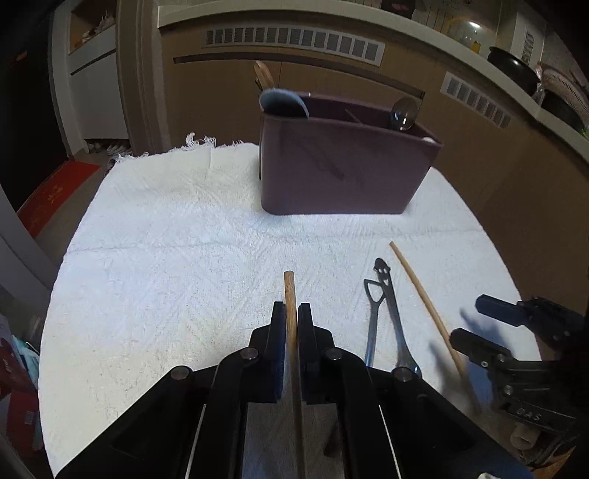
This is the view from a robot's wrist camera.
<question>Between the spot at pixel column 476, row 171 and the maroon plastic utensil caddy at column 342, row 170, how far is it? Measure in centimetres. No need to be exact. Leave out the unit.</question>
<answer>74</answer>
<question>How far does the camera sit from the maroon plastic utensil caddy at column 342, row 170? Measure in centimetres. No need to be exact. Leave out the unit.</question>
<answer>19</answer>
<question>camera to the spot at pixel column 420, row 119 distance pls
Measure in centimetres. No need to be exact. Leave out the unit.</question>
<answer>54</answer>
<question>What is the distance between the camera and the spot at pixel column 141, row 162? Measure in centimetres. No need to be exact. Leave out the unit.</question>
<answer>27</answer>
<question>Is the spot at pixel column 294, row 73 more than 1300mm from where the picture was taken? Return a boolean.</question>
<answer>False</answer>
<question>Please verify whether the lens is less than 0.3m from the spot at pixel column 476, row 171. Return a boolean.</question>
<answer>False</answer>
